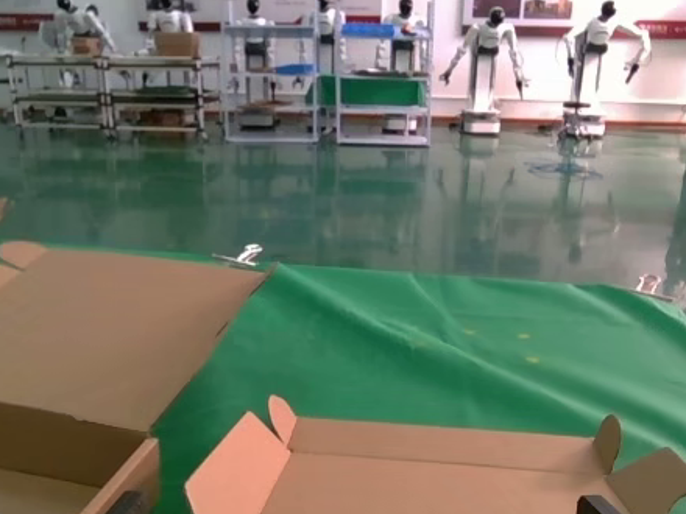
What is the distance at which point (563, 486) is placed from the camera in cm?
42.3

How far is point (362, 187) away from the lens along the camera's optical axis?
400.3 centimetres

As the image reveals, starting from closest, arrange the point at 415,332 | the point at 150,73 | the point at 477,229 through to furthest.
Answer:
the point at 415,332, the point at 477,229, the point at 150,73

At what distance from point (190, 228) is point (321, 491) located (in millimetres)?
2883

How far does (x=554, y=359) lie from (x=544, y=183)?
379.0 cm

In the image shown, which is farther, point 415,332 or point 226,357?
point 415,332

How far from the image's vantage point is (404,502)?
1.300ft

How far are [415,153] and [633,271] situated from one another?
2536mm

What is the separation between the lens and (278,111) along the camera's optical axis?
5.535m

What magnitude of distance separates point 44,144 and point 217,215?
267.1cm

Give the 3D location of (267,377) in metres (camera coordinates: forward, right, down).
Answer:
(0.576, -0.071, 0.114)

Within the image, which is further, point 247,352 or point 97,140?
point 97,140

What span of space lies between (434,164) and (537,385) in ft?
13.503

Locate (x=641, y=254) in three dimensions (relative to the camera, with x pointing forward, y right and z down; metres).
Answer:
(2.986, 1.466, -0.012)

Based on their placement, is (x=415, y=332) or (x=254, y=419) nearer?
(x=254, y=419)

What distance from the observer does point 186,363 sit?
0.469m

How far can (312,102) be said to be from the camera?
5.108 meters

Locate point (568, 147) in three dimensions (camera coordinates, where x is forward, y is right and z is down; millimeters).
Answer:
(5080, 1876, -917)

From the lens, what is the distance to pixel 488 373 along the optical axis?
586 mm

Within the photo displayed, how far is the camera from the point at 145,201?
3.581 metres

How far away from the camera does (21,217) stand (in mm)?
3282

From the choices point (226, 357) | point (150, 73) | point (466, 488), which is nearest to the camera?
point (466, 488)

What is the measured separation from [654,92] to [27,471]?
5.918 metres
